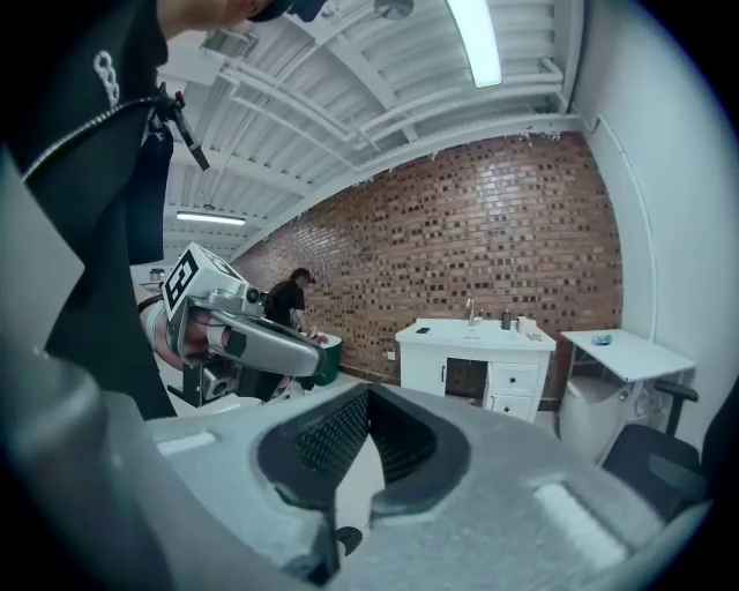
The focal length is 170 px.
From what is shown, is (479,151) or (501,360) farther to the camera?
(479,151)

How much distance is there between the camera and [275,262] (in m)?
3.094

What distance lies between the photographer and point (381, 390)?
0.096 m

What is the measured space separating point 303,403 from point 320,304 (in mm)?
2433

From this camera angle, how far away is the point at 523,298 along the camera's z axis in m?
1.124

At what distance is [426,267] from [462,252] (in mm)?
345

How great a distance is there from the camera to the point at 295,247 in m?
2.689

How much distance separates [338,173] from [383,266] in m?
1.570

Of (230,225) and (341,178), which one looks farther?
(230,225)

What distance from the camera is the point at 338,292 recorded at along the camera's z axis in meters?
2.195

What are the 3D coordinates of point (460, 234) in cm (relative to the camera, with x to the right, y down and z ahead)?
(78.5, -55.3, 136.7)

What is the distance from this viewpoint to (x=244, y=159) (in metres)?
1.572

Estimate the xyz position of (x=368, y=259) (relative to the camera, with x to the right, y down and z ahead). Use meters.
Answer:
(-0.007, -0.437, 1.903)

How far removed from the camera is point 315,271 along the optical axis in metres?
2.423

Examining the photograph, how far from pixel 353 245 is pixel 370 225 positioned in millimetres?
301

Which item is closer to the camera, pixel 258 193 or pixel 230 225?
pixel 258 193

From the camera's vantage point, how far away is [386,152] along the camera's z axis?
1.633m

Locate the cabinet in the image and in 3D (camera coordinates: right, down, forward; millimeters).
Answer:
[422, 363], at (374, 460, 1176)
